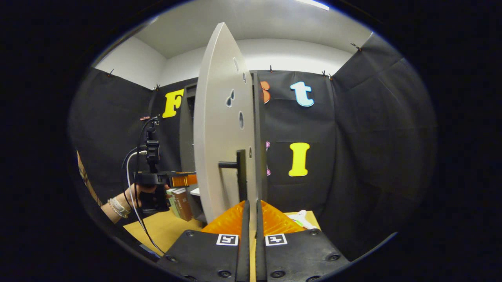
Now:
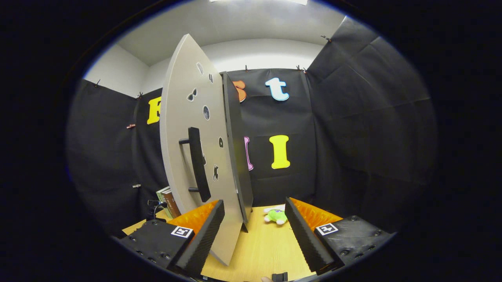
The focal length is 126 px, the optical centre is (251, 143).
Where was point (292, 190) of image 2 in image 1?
[305, 199]
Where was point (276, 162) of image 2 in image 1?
[294, 170]
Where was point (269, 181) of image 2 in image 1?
[285, 188]
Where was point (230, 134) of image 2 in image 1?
[258, 144]
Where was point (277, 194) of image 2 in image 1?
[290, 201]
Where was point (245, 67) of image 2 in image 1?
[270, 67]
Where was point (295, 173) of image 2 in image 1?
[311, 182]
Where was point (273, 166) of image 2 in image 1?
[290, 173]
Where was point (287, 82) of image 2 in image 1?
[312, 88]
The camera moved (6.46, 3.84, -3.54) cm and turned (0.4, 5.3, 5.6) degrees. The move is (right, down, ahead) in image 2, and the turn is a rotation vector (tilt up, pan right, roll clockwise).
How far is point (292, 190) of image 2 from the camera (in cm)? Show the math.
Same point in image 1: (305, 199)
Lens distortion: too large to triangulate
Depth ≈ 95.8 cm
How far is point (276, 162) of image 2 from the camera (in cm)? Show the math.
Same point in image 1: (294, 170)
Lens distortion: small
Without the rotation = (294, 170) rotated by (-0.4, -5.3, -5.6) degrees = (284, 167)
Parallax in x = 284 − 276 = 8 px, too small to triangulate
Depth ≈ 95.3 cm
